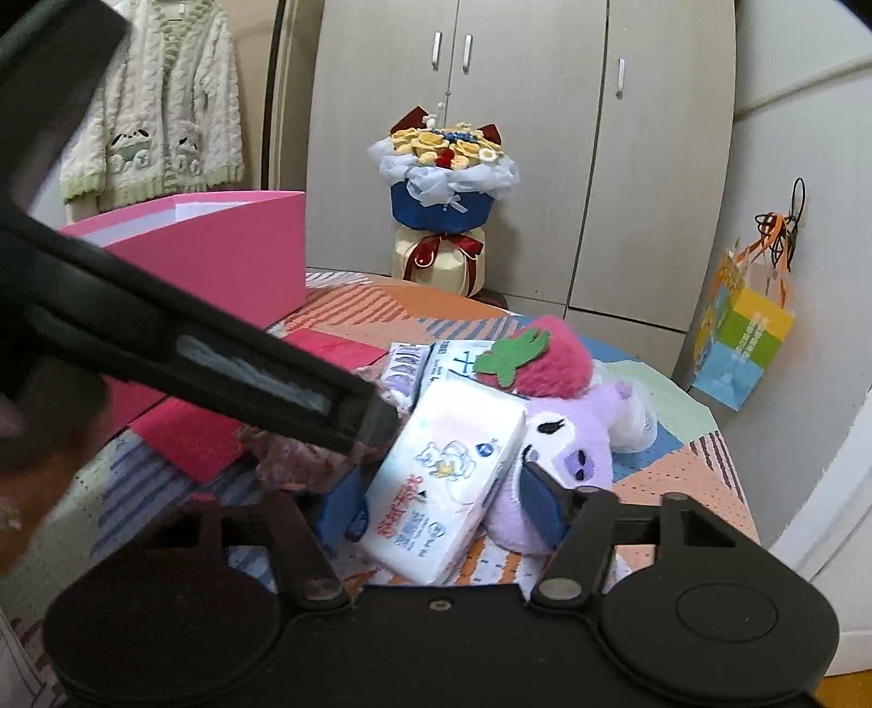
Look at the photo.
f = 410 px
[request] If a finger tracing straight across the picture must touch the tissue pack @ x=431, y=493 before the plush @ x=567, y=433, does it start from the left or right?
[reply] Left.
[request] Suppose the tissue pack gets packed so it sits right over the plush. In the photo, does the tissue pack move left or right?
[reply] Right.
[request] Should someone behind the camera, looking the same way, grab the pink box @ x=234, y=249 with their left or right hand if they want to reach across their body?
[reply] Right.
